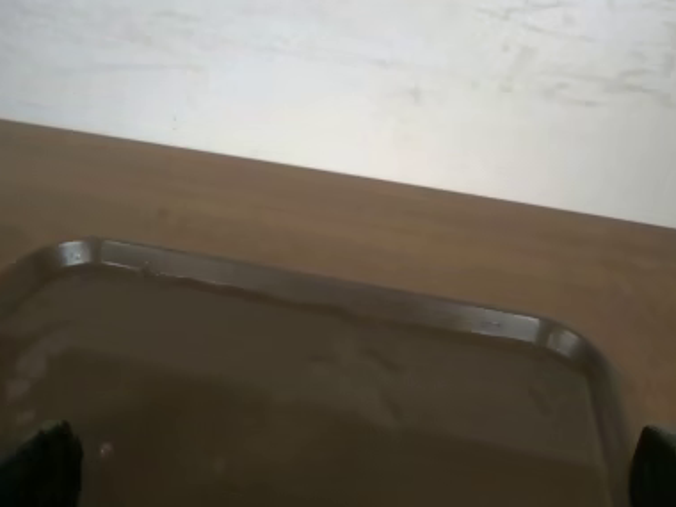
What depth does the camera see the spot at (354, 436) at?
The depth is 12.5 in.
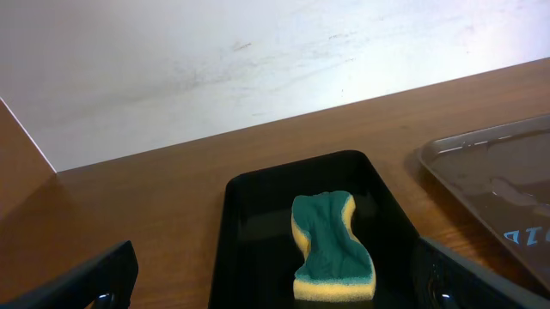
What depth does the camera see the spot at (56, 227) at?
The depth is 18.4 in.
